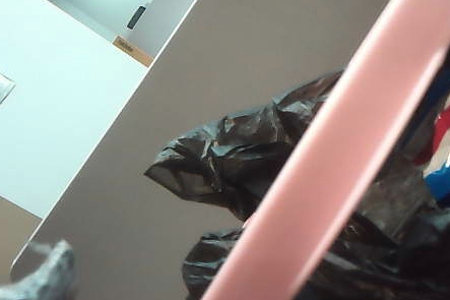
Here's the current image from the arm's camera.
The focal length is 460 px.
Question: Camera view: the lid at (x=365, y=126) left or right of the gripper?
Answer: right

